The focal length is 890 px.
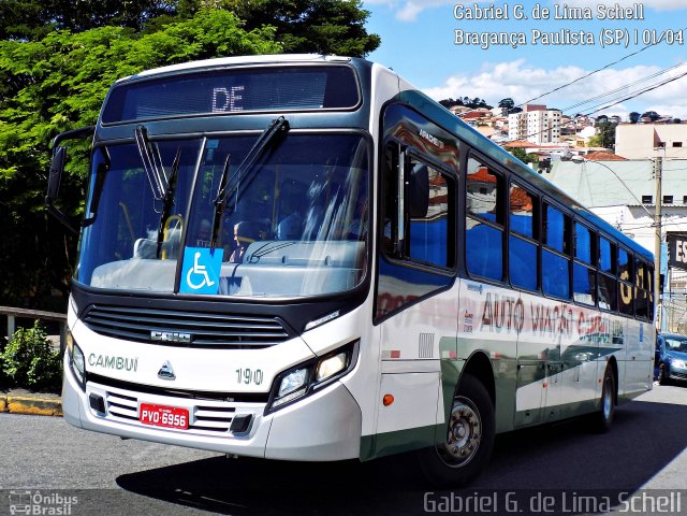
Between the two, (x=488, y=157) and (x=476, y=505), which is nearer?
(x=476, y=505)

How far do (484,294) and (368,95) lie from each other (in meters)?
2.46

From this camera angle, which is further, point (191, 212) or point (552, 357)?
point (552, 357)

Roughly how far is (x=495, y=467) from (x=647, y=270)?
9.04 meters

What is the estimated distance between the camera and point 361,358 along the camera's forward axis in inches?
213

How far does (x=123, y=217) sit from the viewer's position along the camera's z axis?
20.0 ft

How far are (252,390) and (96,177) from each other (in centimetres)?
213

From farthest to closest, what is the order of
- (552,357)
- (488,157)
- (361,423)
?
(552,357), (488,157), (361,423)

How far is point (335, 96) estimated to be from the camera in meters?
5.77

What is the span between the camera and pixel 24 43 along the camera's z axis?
19438 millimetres

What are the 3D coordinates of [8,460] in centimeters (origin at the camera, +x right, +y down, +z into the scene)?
(-267, 161, 709)

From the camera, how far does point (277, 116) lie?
579 cm

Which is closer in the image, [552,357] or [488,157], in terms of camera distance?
[488,157]

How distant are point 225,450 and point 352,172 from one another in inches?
73.5

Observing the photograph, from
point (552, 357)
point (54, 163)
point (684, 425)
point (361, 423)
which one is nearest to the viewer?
point (361, 423)

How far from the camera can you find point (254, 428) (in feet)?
17.3

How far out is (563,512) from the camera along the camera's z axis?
659 cm

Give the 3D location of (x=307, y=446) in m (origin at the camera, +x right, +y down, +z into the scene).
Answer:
(-0.21, 1.11, 5.23)

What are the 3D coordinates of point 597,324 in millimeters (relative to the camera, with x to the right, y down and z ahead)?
(3425, 891, 12039)

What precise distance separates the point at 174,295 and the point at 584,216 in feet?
23.8

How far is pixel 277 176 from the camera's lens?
5629mm

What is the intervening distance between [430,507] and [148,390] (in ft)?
7.23

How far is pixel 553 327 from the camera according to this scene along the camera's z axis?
31.9 ft
